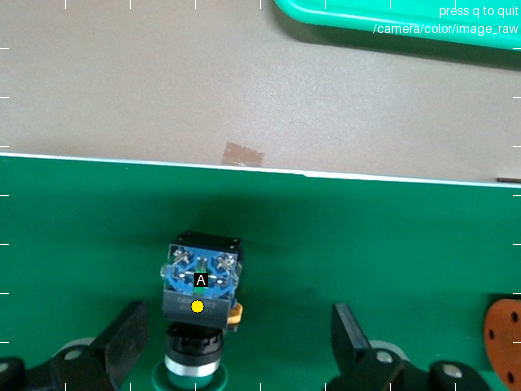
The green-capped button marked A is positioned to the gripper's left.
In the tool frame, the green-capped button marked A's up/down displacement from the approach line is 1.0 cm up.
